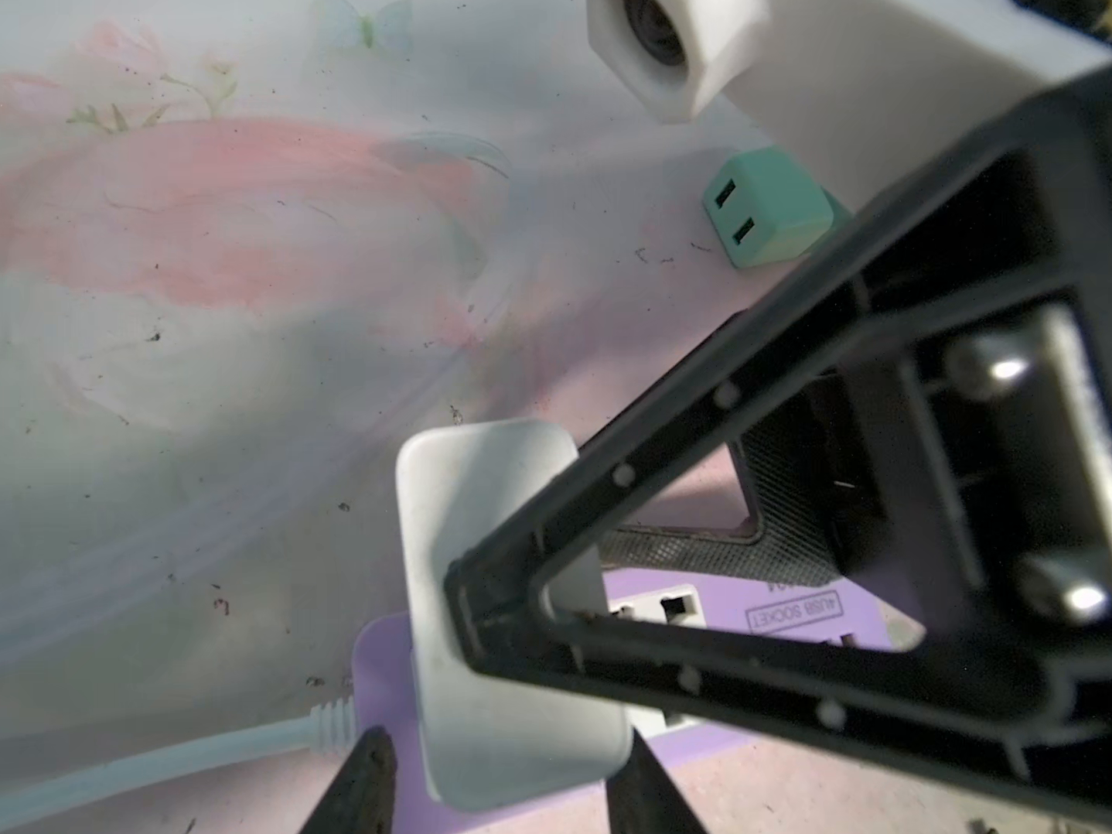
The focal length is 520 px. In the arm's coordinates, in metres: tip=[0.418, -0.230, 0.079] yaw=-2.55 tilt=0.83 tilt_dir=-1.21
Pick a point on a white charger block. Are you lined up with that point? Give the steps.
White charger block: pixel (516, 741)
Spot straight below the gripper: (445, 694)
Gap right in the image ≈ -0.001 m
Gap up in the image ≈ 0.002 m
Image right, in the arm's axes = (cos(yaw), sin(yaw)) = (cos(-2.55), sin(-2.55)) = (-0.830, -0.558)
Image up, in the arm's axes = (-sin(yaw), cos(yaw)) = (0.558, -0.830)
Move = gap right × image right + gap up × image up = -0.001 × (-0.830, -0.558) + 0.002 × (0.558, -0.830) = (0.002, -0.001) m
Target = tip + move = (0.418, -0.230) + (0.002, -0.001) = (0.420, -0.231) m
Length of the move = √(0.002² + (-0.001)²) = 0.002 m
Lined up (within 0.02 m)? 0.002 < 0.02, so yes
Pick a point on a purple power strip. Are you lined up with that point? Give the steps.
Purple power strip: pixel (387, 689)
Spot straight below the gripper: (445, 694)
Gap right in the image ≈ -0.019 m
Gap up in the image ≈ 0.004 m
Image right, in the arm's axes = (cos(yaw), sin(yaw)) = (cos(-2.55), sin(-2.55)) = (-0.830, -0.558)
Image up, in the arm's axes = (-sin(yaw), cos(yaw)) = (0.558, -0.830)
Move = gap right × image right + gap up × image up = -0.019 × (-0.830, -0.558) + 0.004 × (0.558, -0.830) = (0.018, 0.007) m
Target = tip + move = (0.418, -0.230) + (0.018, 0.007) = (0.436, -0.223) m
Length of the move = √(0.018² + 0.007²) = 0.019 m
Lined up (within 0.02 m)? 0.019 < 0.02, so yes
